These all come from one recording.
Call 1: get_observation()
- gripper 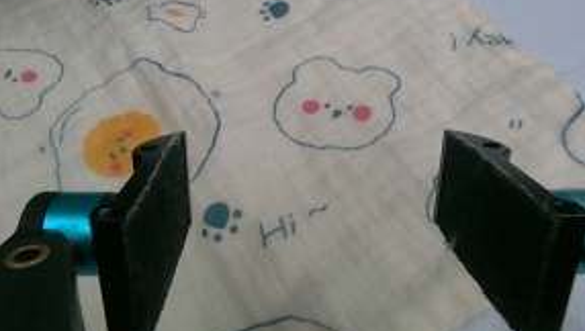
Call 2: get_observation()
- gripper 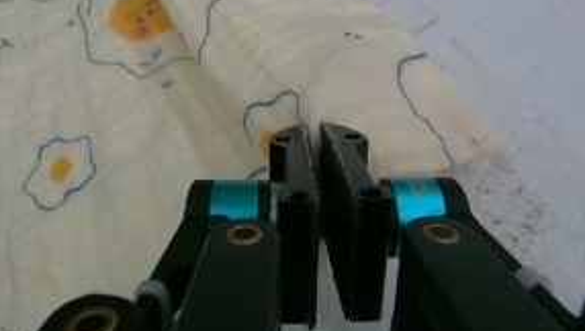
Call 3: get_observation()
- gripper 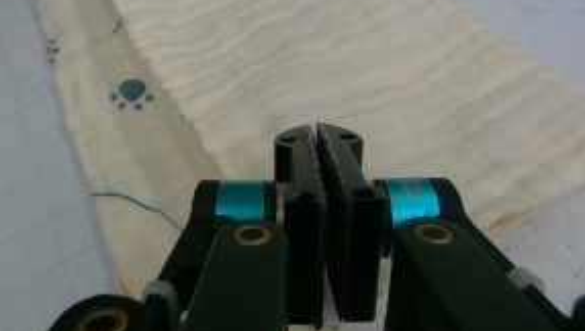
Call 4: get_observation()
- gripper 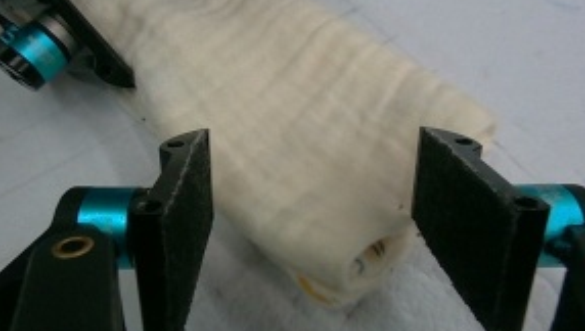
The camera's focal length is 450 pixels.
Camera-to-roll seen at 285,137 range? ~4.2 inches
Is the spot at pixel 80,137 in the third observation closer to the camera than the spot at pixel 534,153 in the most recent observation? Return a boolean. false
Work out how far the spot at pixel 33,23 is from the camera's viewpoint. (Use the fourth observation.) ~4.5 inches
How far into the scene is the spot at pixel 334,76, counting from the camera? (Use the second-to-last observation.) ~7.0 inches
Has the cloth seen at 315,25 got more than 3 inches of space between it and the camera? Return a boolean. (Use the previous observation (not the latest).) true
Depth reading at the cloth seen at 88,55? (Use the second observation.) ~7.2 inches
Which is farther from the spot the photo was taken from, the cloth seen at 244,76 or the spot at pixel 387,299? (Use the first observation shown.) the cloth seen at 244,76
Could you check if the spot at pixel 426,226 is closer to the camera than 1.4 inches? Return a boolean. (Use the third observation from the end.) false
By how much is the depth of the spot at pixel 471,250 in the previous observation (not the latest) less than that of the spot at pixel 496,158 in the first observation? 0.9 inches
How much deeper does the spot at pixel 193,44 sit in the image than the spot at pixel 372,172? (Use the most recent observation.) ~1.0 inches
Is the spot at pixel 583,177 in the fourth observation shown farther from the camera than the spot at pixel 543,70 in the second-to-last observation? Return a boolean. false
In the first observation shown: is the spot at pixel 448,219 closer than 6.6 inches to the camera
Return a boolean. true
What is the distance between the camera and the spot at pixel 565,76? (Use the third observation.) ~6.7 inches
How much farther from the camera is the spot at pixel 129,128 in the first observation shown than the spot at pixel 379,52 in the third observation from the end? 2.1 inches
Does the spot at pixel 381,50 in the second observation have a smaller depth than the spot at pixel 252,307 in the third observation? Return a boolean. false
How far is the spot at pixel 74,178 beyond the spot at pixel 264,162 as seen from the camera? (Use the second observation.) ~0.9 inches
